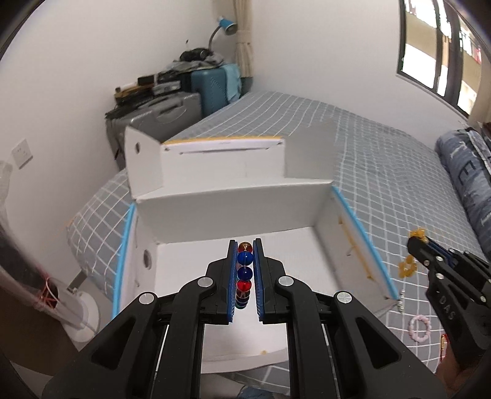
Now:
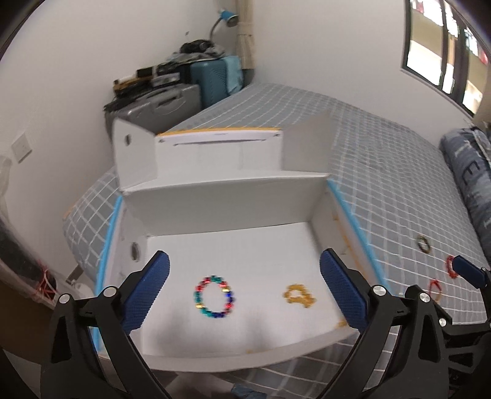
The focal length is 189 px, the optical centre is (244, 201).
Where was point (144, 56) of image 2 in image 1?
[144, 64]
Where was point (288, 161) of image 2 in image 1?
[292, 168]
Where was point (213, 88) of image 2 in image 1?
[213, 96]
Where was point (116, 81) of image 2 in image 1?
[117, 89]
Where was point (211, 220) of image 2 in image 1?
[222, 227]
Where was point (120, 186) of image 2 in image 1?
[130, 194]
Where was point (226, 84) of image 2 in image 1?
[225, 92]
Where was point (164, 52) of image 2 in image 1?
[164, 60]
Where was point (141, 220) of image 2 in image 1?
[152, 228]
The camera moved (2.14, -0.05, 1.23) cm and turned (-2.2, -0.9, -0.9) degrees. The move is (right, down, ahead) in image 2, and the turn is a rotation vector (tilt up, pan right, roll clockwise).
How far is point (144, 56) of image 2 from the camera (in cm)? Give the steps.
Match in image 1: (144, 64)
Lens distortion: too large to triangulate
Depth by eye: about 64.5 cm
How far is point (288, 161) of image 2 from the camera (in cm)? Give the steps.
Match in image 1: (292, 168)
Lens distortion: small
Without the rotation = (292, 168) rotated by (2.2, 0.9, 0.9) degrees = (296, 161)
Shift in x = 296 - 288 = 8 px, too small to triangulate
Depth by eye: about 47.1 cm
